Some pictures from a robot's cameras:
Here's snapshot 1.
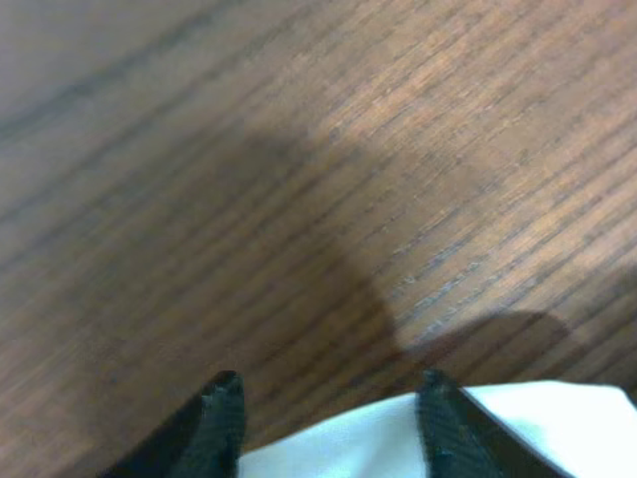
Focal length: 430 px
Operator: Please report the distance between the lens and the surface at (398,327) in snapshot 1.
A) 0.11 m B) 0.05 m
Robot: A) 0.11 m
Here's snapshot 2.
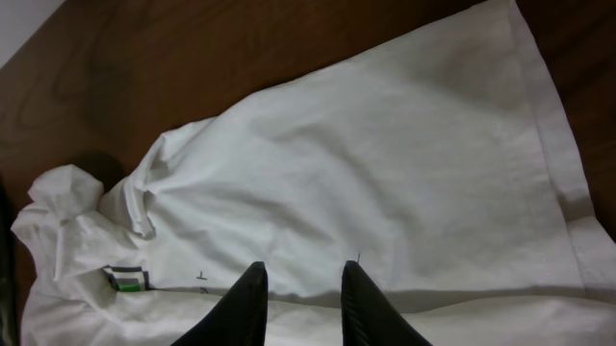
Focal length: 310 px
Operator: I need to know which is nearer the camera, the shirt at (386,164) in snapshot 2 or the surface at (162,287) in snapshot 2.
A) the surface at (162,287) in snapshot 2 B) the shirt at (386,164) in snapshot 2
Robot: B) the shirt at (386,164) in snapshot 2
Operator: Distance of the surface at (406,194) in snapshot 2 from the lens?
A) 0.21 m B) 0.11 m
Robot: A) 0.21 m
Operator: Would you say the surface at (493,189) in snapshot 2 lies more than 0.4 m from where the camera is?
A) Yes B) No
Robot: B) No
